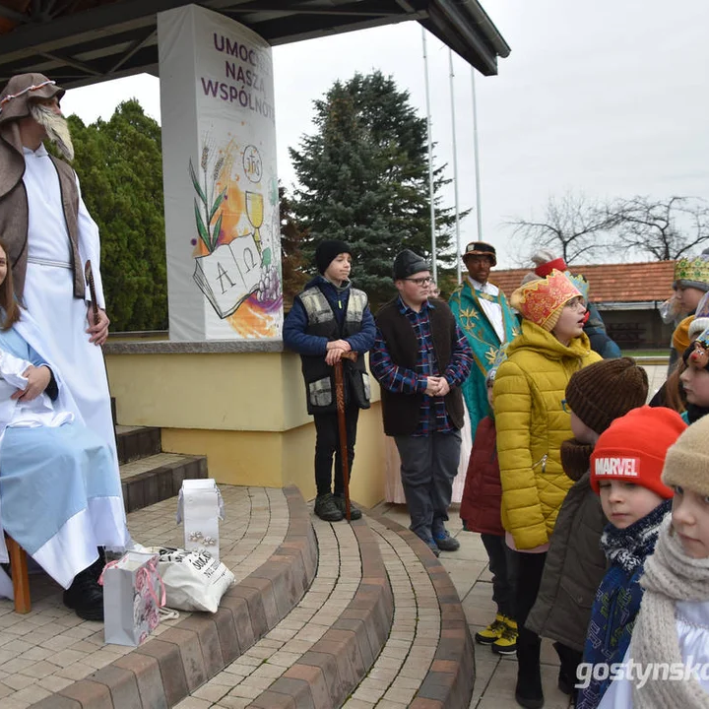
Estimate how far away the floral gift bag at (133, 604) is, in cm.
267.0
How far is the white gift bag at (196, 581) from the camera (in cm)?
295.1
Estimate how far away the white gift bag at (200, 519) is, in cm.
346.1
